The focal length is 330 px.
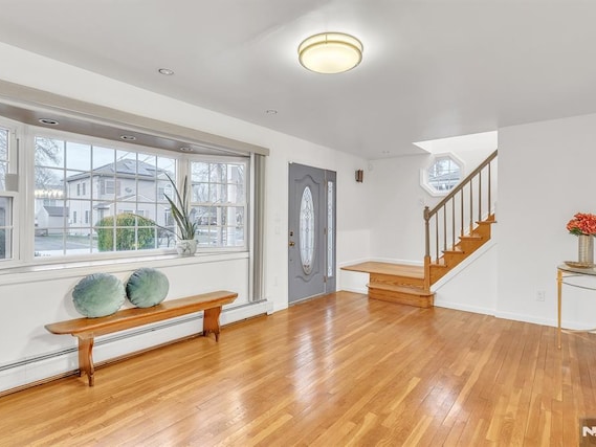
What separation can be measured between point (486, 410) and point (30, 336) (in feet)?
10.9

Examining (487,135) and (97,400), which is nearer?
(97,400)

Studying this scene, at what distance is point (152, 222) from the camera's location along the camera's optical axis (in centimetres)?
378

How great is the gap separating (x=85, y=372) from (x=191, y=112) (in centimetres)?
254

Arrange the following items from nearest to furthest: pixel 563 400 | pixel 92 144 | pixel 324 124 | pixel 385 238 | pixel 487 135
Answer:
pixel 563 400
pixel 92 144
pixel 324 124
pixel 487 135
pixel 385 238

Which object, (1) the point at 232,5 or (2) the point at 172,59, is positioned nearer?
(1) the point at 232,5

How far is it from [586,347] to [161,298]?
13.6 feet

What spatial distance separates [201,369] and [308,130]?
3.07 meters

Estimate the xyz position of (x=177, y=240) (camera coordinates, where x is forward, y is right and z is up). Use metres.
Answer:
(3.90, -1.40, -0.19)

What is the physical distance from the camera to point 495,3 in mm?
1764

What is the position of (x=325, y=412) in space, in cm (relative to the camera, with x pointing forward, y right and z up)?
(214, 18, -124)

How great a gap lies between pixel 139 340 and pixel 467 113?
13.4 feet

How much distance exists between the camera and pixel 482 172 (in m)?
5.15

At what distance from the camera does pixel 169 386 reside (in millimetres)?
2526

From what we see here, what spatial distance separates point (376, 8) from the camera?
72.0 inches

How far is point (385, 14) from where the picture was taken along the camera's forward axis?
73.6 inches

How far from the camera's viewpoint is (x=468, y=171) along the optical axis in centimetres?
537

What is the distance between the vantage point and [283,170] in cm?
459

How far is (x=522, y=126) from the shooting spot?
3900 millimetres

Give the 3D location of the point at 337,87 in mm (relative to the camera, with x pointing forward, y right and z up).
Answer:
(2945, 360, 1221)

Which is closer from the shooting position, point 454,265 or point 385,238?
point 454,265

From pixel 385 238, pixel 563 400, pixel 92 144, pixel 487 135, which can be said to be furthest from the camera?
pixel 385 238

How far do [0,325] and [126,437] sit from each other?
1.34 meters
